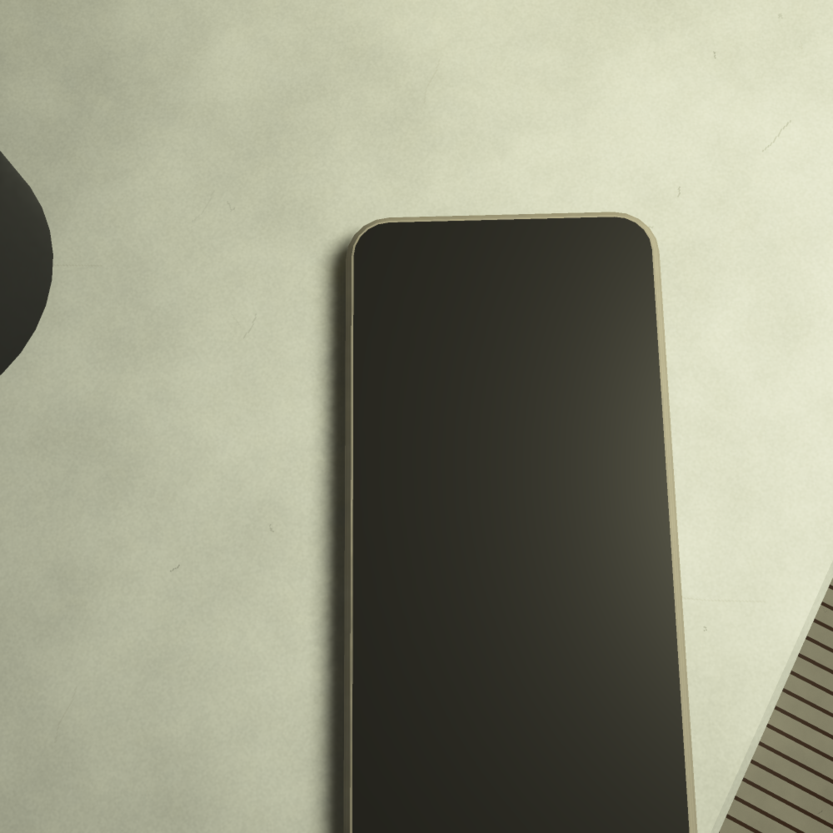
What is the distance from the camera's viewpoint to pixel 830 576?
0.264 m

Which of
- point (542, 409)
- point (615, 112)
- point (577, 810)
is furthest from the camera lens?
point (615, 112)

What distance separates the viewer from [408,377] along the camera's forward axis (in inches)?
10.58

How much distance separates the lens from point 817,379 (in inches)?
10.77

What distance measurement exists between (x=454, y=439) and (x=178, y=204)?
0.093 metres

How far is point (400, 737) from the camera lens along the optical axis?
249mm

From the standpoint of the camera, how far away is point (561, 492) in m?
0.261

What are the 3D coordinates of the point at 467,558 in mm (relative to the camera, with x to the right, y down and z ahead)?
(11, 31, 258)

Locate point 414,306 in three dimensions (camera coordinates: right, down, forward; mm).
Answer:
(0, -26, 273)

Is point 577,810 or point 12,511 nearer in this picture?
point 577,810

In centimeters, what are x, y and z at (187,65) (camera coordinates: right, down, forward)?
(-5.9, -9.0, 30.0)

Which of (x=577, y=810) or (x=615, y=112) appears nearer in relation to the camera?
(x=577, y=810)

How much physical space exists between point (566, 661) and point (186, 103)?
0.548ft

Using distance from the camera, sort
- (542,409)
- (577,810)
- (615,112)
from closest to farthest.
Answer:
(577,810), (542,409), (615,112)

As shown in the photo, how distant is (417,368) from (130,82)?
0.357 ft

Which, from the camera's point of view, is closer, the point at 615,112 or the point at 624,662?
the point at 624,662

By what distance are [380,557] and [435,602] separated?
16mm

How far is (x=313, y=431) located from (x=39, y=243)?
0.080 m

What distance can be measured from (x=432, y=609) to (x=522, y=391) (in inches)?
2.10

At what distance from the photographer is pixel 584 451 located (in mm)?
263

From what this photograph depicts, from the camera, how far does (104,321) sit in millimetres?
284

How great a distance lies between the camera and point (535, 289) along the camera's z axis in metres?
0.273

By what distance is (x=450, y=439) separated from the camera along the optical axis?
265 mm
